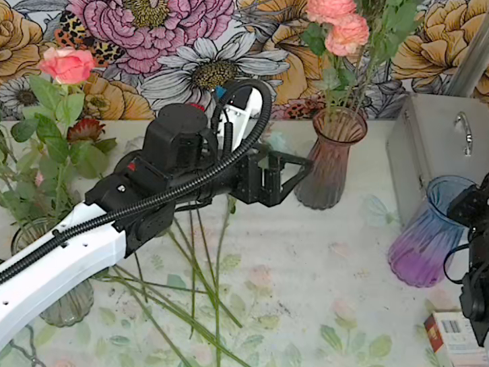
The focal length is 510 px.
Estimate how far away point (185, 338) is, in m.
0.903
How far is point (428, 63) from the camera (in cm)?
115.2
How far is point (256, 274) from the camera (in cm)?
98.5
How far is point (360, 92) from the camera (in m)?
1.214
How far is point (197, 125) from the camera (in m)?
0.558
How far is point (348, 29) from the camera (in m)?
0.818
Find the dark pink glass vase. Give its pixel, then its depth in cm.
(335, 128), 98.2 cm
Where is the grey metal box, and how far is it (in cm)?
(424, 141), 99.5 cm
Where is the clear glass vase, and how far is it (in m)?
(73, 309), 0.902 m
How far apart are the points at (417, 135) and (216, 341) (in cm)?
56.0
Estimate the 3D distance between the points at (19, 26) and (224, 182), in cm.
66.8
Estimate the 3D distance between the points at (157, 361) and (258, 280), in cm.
24.2
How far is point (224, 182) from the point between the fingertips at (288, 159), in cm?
12.3
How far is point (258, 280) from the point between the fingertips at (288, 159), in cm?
34.8
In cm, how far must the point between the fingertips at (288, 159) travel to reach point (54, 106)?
34.9
